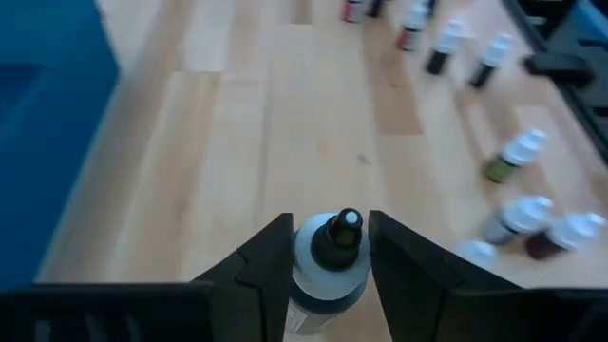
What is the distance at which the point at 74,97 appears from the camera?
207mm

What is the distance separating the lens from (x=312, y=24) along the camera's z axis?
294 mm

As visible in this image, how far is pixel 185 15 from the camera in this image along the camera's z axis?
297 millimetres

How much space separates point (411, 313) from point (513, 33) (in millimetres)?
331

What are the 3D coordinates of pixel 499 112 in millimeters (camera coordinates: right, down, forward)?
(155, -49, 245)

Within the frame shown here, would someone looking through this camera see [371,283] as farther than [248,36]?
No

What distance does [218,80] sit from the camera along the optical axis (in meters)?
0.256

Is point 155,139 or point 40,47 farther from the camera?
point 40,47

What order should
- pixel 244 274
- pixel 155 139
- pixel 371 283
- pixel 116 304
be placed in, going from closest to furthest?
1. pixel 116 304
2. pixel 244 274
3. pixel 371 283
4. pixel 155 139

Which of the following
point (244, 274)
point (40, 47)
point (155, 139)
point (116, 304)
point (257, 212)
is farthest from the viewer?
point (40, 47)

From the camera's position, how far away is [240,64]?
0.872 feet

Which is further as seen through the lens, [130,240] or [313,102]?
[313,102]

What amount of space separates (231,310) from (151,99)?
243mm

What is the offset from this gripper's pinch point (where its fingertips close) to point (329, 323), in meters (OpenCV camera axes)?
(0.003, 0.063, 0.058)

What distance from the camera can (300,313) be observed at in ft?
0.367

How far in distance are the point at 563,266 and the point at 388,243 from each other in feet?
0.570

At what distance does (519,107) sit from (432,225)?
137 mm

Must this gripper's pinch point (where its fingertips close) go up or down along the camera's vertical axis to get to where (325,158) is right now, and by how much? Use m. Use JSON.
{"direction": "up", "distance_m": 0.030}

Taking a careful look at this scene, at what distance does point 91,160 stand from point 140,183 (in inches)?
1.71

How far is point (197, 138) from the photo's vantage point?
22.7 centimetres

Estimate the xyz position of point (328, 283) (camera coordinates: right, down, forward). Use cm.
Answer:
(0.7, 3.5, 9.9)

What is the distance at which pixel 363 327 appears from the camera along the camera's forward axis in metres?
0.168

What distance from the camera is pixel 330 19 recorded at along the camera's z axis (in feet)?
0.979

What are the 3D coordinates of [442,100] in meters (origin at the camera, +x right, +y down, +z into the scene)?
(0.111, -0.060, 0.250)

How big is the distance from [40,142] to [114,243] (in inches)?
2.88

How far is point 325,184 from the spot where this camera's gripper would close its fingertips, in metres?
0.101

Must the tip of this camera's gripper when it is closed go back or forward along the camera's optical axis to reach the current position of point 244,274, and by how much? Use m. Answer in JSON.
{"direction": "back", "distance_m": 0.046}
